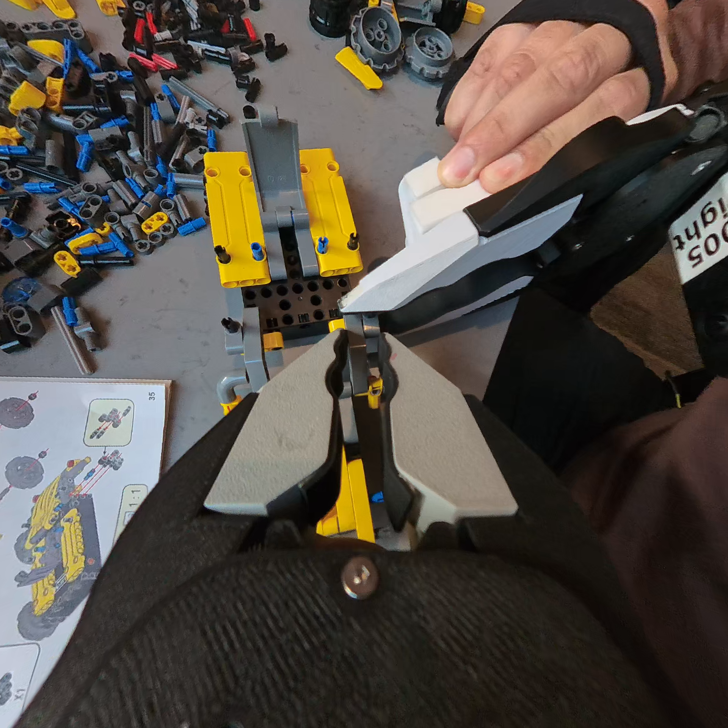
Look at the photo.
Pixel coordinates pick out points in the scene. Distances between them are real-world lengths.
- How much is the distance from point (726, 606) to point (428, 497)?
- 245 mm
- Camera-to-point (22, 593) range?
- 132 mm
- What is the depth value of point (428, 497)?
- 66 mm
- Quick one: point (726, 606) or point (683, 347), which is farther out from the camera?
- Point (683, 347)
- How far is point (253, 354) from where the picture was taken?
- 137 mm
